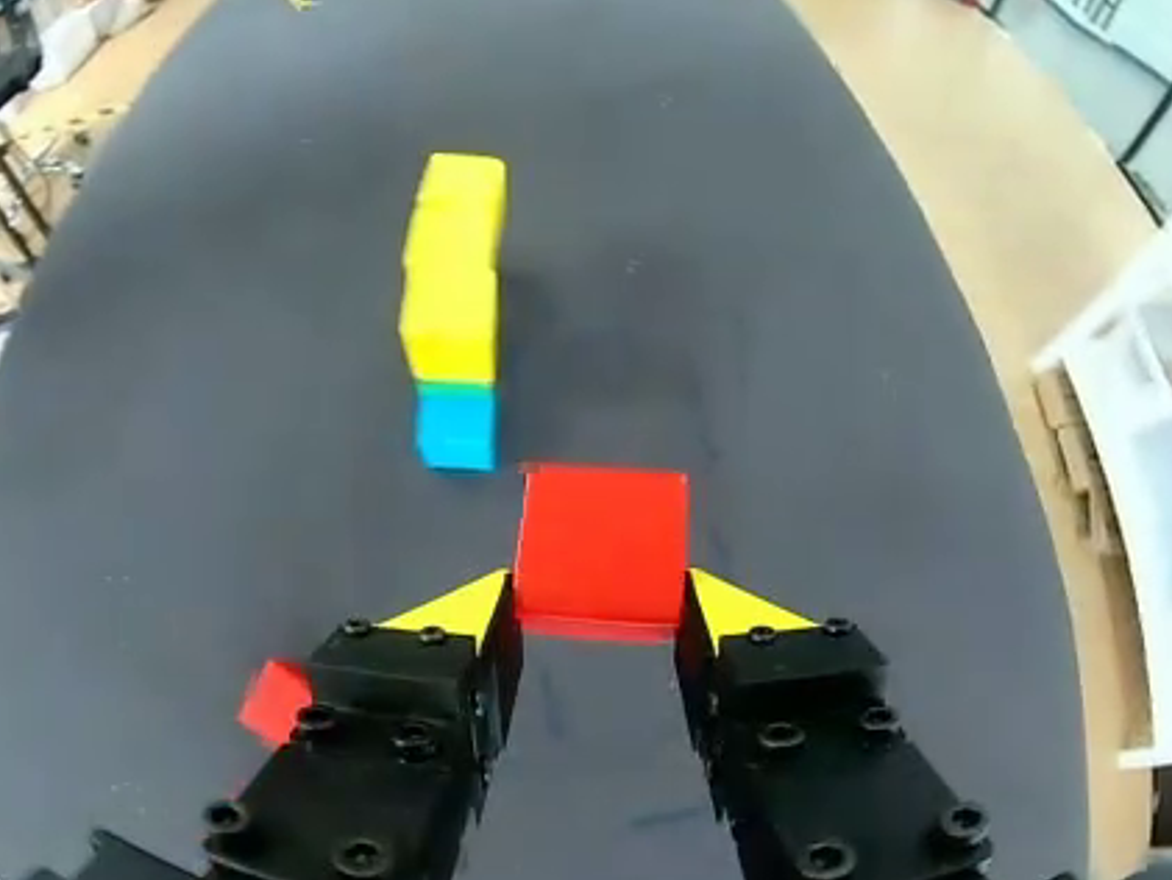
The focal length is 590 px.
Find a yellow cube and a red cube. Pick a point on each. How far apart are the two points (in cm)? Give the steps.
Yellow cube: at (444, 327), depth ≈ 19.1 cm
Red cube: at (605, 530), depth ≈ 10.2 cm
Offset in the image plane ≈ 7.0 cm
Depth offset = 19.1 − 10.2 = 8.9 cm
Total distance = √(offset in the image plane² + depth offset²) = √(7.0² + 8.9²) = 11.3 cm
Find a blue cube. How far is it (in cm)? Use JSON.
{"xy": [455, 413], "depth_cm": 23.8}
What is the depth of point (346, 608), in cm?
21.8
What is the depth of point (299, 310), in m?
0.29
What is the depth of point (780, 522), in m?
0.27
